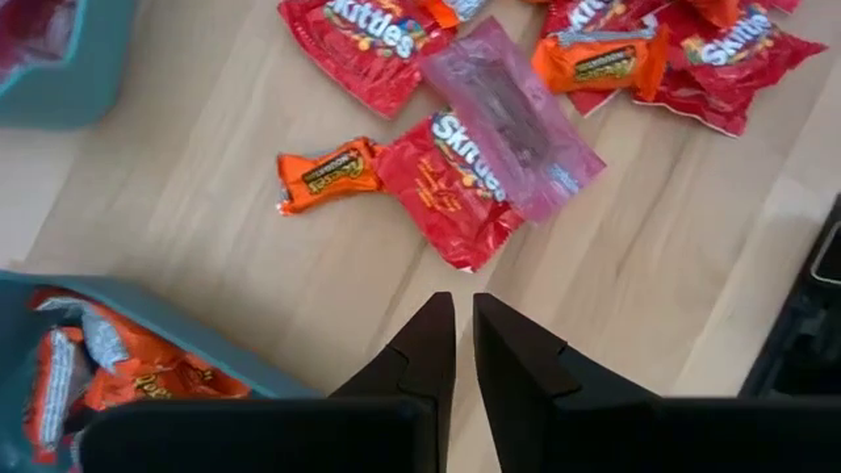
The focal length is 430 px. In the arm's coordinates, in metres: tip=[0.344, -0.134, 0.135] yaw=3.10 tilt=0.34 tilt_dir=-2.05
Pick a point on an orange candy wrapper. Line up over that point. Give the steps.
Orange candy wrapper: pixel (319, 179)
Where the gripper would land: (407, 262)
Error right in the image ≈ -0.048 m
Error up in the image ≈ 0.046 m
Image right, in the arm's axes = (cos(yaw), sin(yaw)) = (cos(3.10), sin(3.10)) = (-0.999, 0.042)
Image up, in the arm's axes = (-sin(yaw), cos(yaw)) = (-0.042, -0.999)
Move = error right · image right + error up · image up = -0.048 · (-0.999, 0.042) + 0.046 · (-0.042, -0.999) = (0.046, -0.048) m
Target = tip + move = (0.344, -0.134) + (0.046, -0.048) = (0.390, -0.182) m
Length of the move = √(0.046² + (-0.048)²) = 0.066 m
Already lined up (within 0.02 m)? 0.066 ≥ 0.02, so no
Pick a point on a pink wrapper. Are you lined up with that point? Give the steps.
Pink wrapper: pixel (544, 163)
Where the gripper would land: (407, 262)
Error right in the image ≈ 0.078 m
Error up in the image ≈ 0.057 m
Image right, in the arm's axes = (cos(yaw), sin(yaw)) = (cos(3.10), sin(3.10)) = (-0.999, 0.042)
Image up, in the arm's axes = (-sin(yaw), cos(yaw)) = (-0.042, -0.999)
Move = error right · image right + error up · image up = 0.078 · (-0.999, 0.042) + 0.057 · (-0.042, -0.999) = (-0.080, -0.054) m
Target = tip + move = (0.344, -0.134) + (-0.080, -0.054) = (0.264, -0.188) m
Length of the move = √((-0.080)² + (-0.054)²) = 0.097 m
Lined up (within 0.02 m)? 0.097 ≥ 0.02, so no
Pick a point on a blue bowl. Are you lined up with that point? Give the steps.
Blue bowl: pixel (59, 93)
Where the gripper would land: (407, 262)
Error right in the image ≈ -0.152 m
Error up in the image ≈ 0.079 m
Image right, in the arm's axes = (cos(yaw), sin(yaw)) = (cos(3.10), sin(3.10)) = (-0.999, 0.042)
Image up, in the arm's axes = (-sin(yaw), cos(yaw)) = (-0.042, -0.999)
Move = error right · image right + error up · image up = -0.152 · (-0.999, 0.042) + 0.079 · (-0.042, -0.999) = (0.149, -0.085) m
Target = tip + move = (0.344, -0.134) + (0.149, -0.085) = (0.493, -0.219) m
Length of the move = √(0.149² + (-0.085)²) = 0.172 m
Lined up (within 0.02 m)? 0.172 ≥ 0.02, so no
